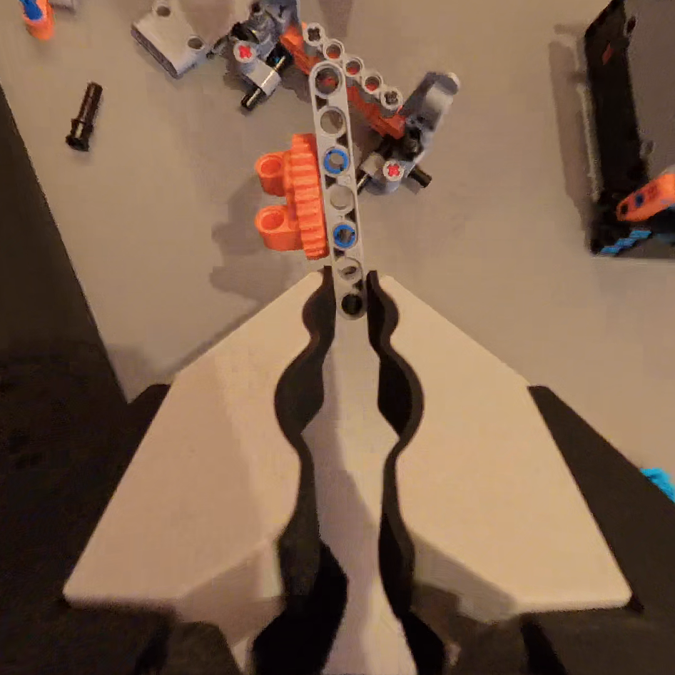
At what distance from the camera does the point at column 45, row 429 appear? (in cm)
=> 15.9 cm
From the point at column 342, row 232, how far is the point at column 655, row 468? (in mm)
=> 154 mm
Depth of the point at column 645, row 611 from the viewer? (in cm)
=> 6.2 cm
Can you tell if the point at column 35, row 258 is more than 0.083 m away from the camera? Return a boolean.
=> true
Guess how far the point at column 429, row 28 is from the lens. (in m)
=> 0.232 m
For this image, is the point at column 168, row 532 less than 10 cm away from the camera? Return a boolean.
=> true
